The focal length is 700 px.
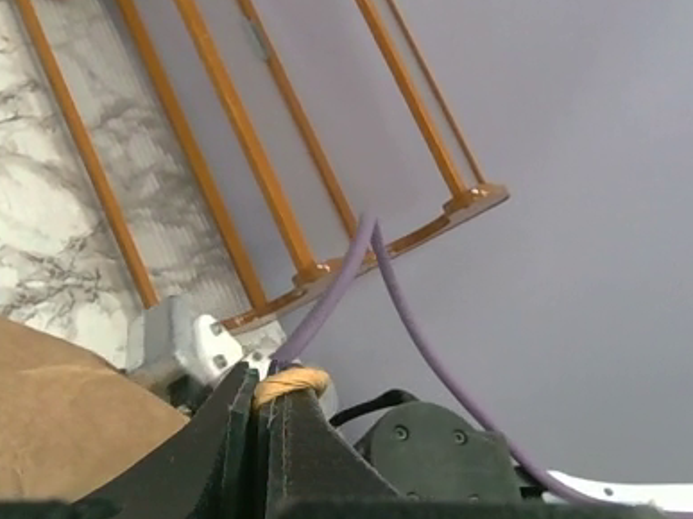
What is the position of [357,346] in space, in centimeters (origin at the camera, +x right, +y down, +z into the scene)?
(1.2, 10.2, 81.8)

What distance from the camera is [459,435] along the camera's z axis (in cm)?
28.1

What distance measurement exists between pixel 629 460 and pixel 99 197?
1.884 feet

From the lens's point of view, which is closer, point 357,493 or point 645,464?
point 357,493

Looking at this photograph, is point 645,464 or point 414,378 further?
point 414,378

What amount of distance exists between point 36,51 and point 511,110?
0.456 meters

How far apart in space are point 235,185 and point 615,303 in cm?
41.7

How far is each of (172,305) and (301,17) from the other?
0.543m

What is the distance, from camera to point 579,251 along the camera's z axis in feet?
2.283

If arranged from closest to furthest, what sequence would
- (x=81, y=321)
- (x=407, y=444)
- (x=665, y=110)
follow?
1. (x=407, y=444)
2. (x=81, y=321)
3. (x=665, y=110)

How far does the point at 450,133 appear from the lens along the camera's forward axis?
0.667 m

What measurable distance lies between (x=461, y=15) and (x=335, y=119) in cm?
15.7

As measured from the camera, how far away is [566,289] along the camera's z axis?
70.6 cm

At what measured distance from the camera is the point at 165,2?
2.603 ft

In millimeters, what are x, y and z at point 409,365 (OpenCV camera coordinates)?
(70, 121, 800)

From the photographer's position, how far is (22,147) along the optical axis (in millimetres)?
596

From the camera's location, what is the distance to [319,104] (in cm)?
74.3

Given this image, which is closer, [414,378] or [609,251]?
[609,251]

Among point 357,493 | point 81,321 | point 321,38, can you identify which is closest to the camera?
point 357,493

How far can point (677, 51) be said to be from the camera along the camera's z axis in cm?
63.6

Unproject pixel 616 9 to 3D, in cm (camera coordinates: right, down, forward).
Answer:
(23.9, -22.1, 64.8)

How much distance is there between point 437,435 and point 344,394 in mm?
568

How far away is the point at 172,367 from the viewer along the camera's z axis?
0.237 m
